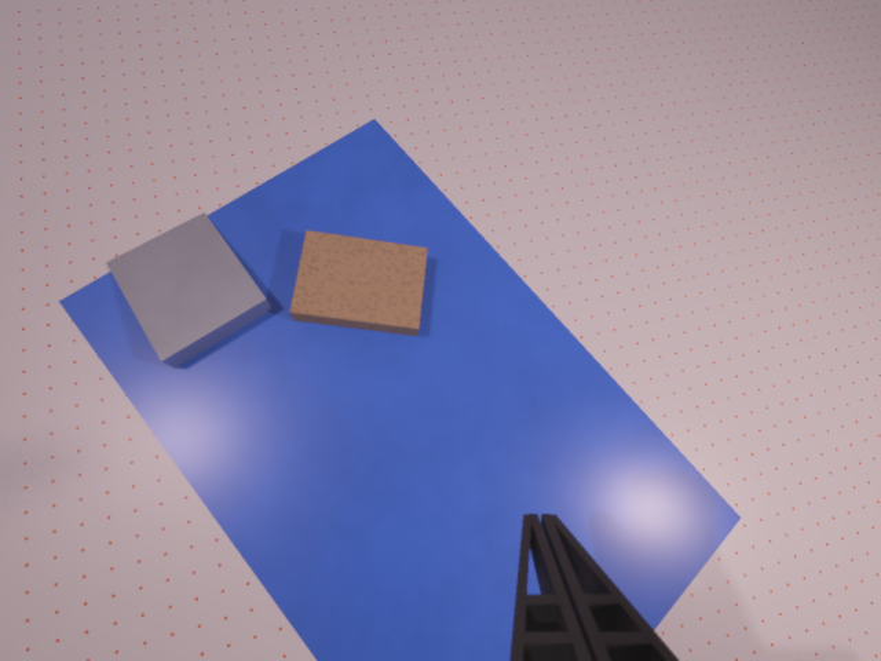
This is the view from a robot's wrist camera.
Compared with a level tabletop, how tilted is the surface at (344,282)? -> Roughly 0°
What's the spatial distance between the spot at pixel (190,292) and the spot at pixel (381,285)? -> Roughly 10.8 cm
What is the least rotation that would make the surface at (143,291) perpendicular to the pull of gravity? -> Roughly 12°
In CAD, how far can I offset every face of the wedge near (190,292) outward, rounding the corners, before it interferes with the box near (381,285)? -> Roughly 1.4 cm
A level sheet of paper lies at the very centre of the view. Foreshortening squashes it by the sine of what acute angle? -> Roughly 71°
